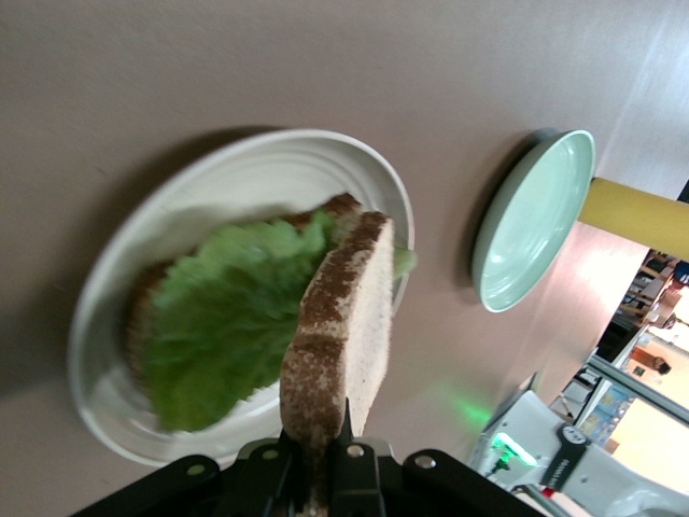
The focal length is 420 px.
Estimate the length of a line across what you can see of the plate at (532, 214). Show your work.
Physical span ≈ 18.9 cm
Edges: (484, 305), (576, 130)
Span in the image = √((576 - 484)² + (305 - 130)²) = 198 px
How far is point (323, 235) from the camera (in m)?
0.22
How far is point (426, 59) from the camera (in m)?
0.25
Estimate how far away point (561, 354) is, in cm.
99.8
